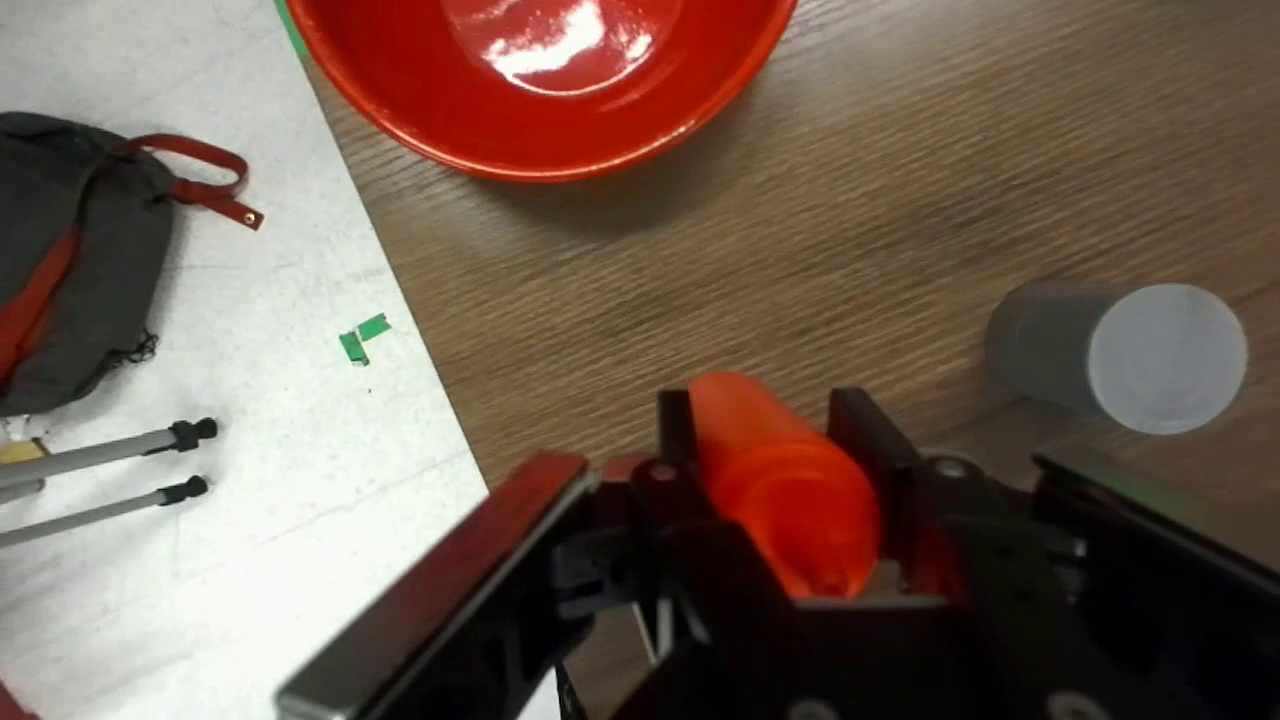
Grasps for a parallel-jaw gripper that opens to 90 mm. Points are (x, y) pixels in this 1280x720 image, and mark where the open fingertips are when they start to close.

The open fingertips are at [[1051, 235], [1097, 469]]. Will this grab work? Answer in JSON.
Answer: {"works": true}

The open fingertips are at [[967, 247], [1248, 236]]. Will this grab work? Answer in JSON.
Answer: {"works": false, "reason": "slips"}

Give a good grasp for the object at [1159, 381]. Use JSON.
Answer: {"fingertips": [[1076, 445], [1134, 246]]}

